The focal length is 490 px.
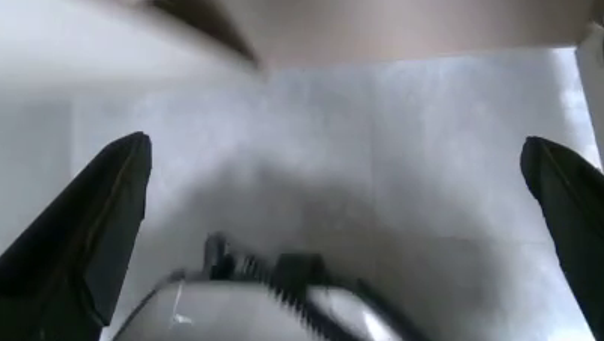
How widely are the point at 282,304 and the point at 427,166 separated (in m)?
0.31

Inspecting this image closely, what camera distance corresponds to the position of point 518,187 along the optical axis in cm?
68.9

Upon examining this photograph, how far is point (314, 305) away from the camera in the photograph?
1.744 feet

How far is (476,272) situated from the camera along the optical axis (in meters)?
0.71

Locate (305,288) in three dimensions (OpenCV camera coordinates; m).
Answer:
(0.004, 0.128, 0.539)

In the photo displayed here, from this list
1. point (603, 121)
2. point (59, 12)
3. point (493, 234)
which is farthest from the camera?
point (493, 234)

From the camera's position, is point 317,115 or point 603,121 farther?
point 317,115

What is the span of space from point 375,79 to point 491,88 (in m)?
0.16

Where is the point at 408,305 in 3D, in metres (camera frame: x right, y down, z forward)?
(0.163, 0.204, 0.753)

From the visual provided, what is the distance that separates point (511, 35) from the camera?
57.9cm

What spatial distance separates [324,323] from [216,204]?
0.37 meters

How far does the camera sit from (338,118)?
2.486 feet

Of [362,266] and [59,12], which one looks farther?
[362,266]

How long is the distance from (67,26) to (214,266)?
0.31 meters

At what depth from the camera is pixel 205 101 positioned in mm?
825

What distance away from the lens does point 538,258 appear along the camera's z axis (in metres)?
0.69

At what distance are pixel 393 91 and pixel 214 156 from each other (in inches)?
12.31

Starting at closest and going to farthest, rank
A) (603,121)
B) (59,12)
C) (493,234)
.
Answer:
1. (59,12)
2. (603,121)
3. (493,234)

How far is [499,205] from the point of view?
0.70m

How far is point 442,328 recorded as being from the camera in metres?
0.74

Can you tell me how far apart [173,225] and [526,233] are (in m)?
0.56

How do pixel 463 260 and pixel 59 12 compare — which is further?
pixel 463 260

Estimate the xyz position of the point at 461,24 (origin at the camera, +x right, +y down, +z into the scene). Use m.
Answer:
(0.194, -0.176, 0.596)
